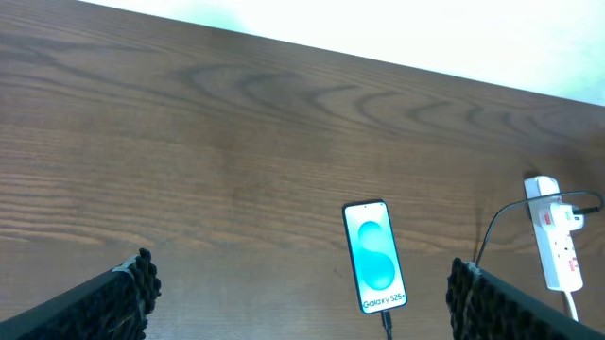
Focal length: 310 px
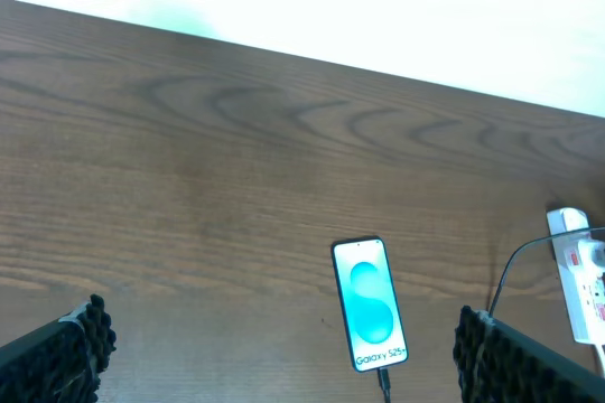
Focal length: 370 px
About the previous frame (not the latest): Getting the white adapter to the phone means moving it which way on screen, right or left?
left

